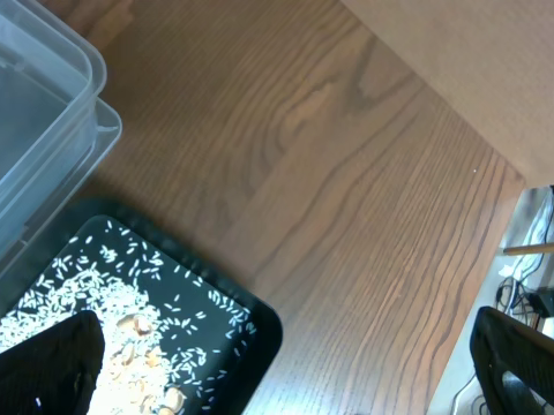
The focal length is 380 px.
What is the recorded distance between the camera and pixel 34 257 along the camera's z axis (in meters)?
0.28

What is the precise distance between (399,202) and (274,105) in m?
0.17

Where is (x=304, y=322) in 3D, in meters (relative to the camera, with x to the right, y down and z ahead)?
(0.025, 0.106, 0.345)

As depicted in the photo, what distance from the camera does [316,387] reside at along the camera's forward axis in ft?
1.11

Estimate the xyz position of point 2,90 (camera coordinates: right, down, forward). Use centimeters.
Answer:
(-21.2, -9.1, 28.8)

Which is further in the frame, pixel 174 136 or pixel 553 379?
pixel 174 136

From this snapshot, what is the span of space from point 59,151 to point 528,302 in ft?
5.99

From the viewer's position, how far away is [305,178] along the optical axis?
36.8cm

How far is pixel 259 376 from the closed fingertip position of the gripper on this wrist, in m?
0.23

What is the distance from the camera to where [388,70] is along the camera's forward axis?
0.42 metres

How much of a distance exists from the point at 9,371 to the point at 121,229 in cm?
24.5

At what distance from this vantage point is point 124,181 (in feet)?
1.02

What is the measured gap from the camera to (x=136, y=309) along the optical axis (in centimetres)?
29.5

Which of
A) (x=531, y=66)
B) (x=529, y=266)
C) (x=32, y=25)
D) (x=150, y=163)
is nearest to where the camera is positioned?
(x=32, y=25)

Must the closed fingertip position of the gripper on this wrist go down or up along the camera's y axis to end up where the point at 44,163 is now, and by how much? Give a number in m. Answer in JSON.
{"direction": "up", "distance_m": 0.061}

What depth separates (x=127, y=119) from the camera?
319mm

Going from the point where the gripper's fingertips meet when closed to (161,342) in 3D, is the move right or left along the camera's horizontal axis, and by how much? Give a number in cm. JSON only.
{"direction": "left", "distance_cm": 9.2}

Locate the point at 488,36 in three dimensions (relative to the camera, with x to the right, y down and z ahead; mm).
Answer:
(205, -166, 357)

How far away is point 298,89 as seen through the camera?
38.0 cm

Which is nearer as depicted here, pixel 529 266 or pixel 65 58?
pixel 65 58

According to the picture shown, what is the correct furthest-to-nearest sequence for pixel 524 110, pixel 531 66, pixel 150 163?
pixel 524 110
pixel 531 66
pixel 150 163

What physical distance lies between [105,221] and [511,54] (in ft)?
1.32

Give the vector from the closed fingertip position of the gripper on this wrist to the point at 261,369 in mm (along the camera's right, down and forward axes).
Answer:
(-13, 97, 209)

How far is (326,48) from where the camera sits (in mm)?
399

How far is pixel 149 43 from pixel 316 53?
0.17 meters

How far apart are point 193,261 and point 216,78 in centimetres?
17.0

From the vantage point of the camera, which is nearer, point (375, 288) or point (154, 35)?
point (154, 35)
